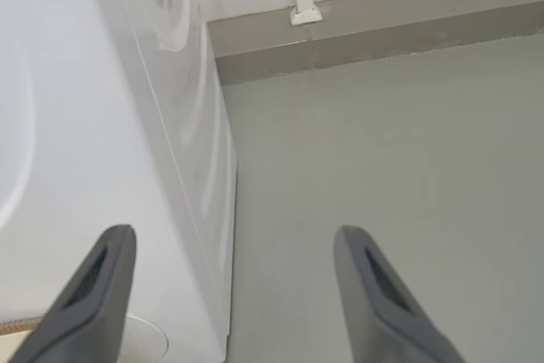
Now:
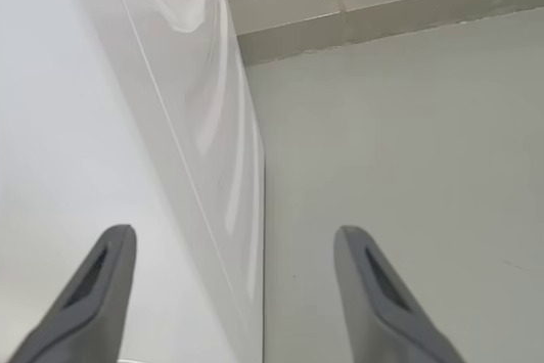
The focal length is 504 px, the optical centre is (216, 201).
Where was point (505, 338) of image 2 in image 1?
[429, 309]
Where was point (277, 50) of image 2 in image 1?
[251, 73]
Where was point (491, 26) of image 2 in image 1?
[438, 57]
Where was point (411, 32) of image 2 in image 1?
[370, 60]
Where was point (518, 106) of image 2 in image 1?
[455, 125]
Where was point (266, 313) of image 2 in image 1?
[234, 291]
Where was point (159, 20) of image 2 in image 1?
[155, 41]
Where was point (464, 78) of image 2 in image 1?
[412, 100]
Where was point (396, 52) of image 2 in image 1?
[355, 77]
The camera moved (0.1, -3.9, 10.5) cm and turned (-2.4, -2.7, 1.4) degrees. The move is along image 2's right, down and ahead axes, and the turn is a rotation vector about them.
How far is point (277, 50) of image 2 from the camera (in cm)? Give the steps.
In image 1: (251, 73)
Lens distortion: small
With the camera's turn undone = (251, 73) rotated by (2.4, 2.7, -1.4) degrees = (272, 49)
Shift in x = 272 - 277 = -5 px, too small to triangulate
Estimated depth ≈ 108.4 cm
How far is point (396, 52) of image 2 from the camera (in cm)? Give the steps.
In image 1: (355, 77)
Lens distortion: small
With the camera's turn undone = (355, 77) rotated by (2.4, 2.7, -1.4) degrees = (379, 49)
Shift in x = 379 - 396 = -17 px
Pixels from centre = 379 - 216 = 163 px
Depth = (focal length × move right - pixels from centre × move ahead) / shift = (504 × 0.1 - 163 × 10.5) / (-17) = (50.4 - 1711.5) / (-17) = -1661.1 / (-17) = 97.7 cm
